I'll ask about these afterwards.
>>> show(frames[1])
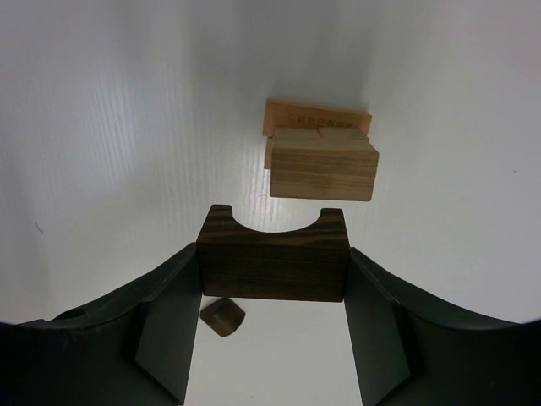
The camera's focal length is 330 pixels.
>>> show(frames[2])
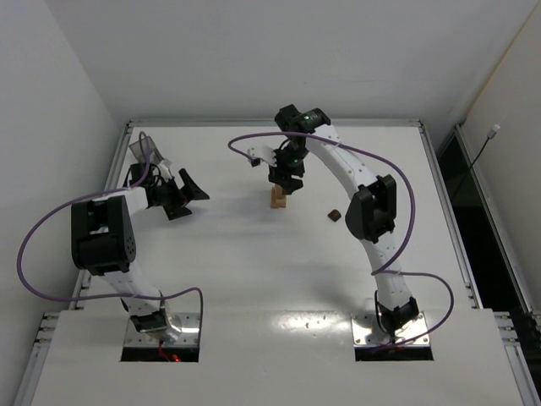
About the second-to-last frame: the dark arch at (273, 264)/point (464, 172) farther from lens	point (464, 172)
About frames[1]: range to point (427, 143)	25 centimetres
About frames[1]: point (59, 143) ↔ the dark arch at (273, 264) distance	22 centimetres
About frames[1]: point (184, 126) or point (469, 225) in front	point (184, 126)
